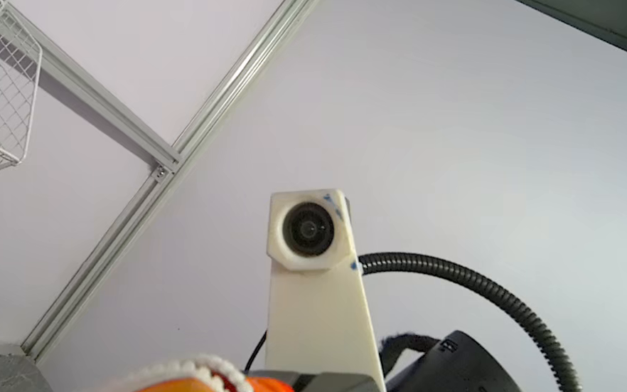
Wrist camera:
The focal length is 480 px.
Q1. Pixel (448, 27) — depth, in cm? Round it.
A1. 84

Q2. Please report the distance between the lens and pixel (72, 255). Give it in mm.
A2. 745

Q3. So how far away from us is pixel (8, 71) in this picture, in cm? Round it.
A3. 48

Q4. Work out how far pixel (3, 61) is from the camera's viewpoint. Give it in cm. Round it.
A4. 47

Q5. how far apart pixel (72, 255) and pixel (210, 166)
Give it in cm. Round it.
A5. 27

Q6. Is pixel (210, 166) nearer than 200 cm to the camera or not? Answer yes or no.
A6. yes

